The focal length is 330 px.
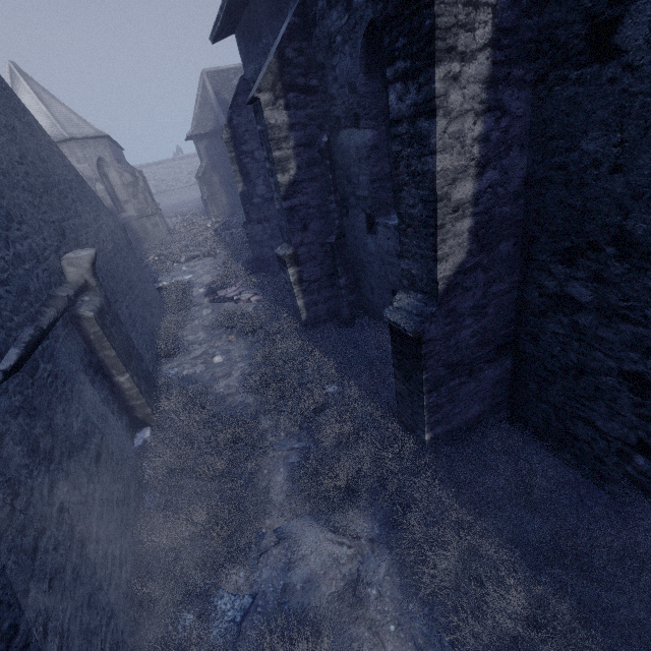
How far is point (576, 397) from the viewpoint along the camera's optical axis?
3582 millimetres

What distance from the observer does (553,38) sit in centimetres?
261

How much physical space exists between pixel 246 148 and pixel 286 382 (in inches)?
315

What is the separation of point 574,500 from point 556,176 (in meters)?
3.21

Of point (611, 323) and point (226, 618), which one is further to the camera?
point (226, 618)

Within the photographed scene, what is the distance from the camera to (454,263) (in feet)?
10.6

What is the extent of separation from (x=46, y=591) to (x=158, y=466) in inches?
102

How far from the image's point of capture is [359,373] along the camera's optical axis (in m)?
5.74

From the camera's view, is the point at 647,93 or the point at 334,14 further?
the point at 334,14

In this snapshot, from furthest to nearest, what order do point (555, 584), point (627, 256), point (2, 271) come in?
point (2, 271) > point (555, 584) > point (627, 256)

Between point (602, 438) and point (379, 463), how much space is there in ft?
8.02

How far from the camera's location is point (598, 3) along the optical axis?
2.30m

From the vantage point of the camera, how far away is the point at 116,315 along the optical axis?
616cm

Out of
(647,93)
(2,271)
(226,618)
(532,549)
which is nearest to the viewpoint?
(647,93)

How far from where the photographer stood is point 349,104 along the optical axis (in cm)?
539

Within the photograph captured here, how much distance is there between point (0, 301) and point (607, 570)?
630 centimetres

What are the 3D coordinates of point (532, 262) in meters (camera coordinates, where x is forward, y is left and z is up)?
(3.47, -2.21, 0.67)

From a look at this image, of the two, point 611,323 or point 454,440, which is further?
point 454,440

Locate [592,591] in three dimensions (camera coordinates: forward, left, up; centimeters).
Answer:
(271, -222, -221)

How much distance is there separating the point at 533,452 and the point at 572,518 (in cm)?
88

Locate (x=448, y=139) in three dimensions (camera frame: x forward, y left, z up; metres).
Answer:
(2.71, -1.02, 1.55)

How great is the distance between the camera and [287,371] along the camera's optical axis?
21.7ft

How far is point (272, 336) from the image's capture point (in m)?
7.95
